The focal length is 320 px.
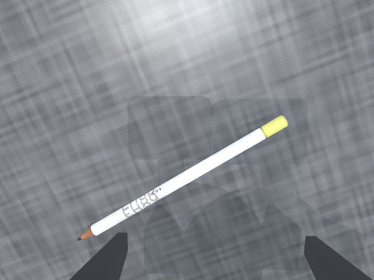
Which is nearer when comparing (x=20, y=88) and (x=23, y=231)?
(x=20, y=88)

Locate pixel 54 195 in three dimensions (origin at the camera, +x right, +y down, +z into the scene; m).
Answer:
(-0.084, 0.035, 0.204)

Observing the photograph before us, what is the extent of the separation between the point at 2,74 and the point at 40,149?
4.8 cm

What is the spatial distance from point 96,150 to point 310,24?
14.3cm

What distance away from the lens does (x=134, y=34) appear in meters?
0.180

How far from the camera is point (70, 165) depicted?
199mm

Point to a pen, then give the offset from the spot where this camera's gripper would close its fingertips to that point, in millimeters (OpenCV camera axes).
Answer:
[187,176], offset (-12, -23, 52)

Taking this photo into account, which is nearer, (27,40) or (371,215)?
(27,40)

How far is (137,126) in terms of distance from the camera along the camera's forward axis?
193 millimetres

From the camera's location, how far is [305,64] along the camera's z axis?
0.599 ft

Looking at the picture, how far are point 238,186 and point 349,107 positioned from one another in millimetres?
80

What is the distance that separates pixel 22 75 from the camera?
186mm

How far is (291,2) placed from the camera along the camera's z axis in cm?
17.5

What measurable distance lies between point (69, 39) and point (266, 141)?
0.419 feet

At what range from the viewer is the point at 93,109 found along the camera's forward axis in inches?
7.50

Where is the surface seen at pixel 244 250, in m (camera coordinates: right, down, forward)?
(0.037, 0.072, 0.211)

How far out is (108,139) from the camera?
0.639 feet
